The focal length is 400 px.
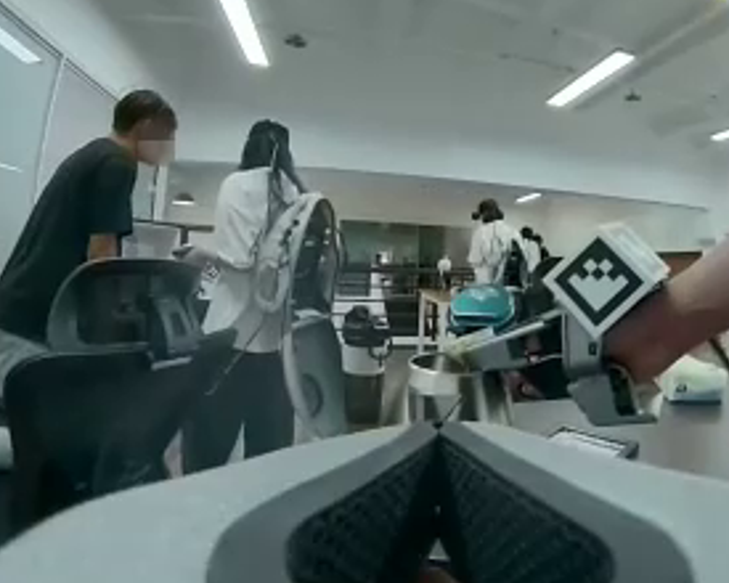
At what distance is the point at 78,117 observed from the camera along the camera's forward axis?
2.665m

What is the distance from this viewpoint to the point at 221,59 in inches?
171.08

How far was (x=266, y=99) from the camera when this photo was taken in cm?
446.7

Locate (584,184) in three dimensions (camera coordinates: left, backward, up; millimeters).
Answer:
(-2949, -4735, 1413)

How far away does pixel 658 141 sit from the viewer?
15.358 feet

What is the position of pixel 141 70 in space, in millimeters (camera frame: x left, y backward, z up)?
(2253, -3410, 2047)

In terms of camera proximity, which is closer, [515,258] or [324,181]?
[515,258]

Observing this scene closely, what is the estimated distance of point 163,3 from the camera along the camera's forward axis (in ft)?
11.002

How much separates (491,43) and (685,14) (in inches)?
84.63

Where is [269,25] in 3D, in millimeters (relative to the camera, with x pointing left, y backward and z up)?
(1209, -4031, 2995)

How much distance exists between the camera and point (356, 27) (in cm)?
393.0

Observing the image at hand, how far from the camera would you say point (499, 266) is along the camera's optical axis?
10.751 ft

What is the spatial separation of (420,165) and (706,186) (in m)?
4.736

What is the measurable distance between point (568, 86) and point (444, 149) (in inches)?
69.12

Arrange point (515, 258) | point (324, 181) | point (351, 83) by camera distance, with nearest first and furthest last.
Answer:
point (515, 258), point (351, 83), point (324, 181)

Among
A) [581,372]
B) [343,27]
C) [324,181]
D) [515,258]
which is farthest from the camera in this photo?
[324,181]

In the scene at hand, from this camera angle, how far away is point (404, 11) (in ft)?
11.658

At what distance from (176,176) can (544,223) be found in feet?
16.676

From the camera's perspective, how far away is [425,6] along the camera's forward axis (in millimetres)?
3426

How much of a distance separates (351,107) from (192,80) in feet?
6.492

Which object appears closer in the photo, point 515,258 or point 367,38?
point 515,258

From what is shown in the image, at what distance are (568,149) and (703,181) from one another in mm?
2630

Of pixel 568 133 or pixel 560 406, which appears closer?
pixel 560 406
